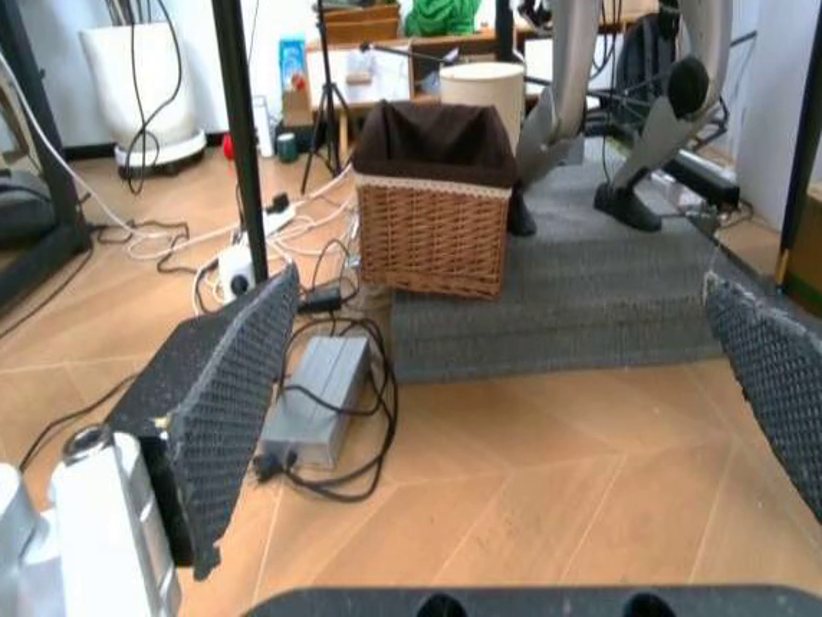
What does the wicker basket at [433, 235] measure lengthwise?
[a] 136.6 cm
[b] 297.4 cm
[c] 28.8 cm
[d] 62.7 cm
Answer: c
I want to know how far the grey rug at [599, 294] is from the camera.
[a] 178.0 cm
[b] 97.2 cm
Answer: b
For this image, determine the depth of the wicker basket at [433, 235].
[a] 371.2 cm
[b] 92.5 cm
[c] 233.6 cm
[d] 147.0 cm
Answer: b
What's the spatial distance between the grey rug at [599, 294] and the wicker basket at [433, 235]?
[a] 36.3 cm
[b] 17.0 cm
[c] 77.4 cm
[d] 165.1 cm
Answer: a
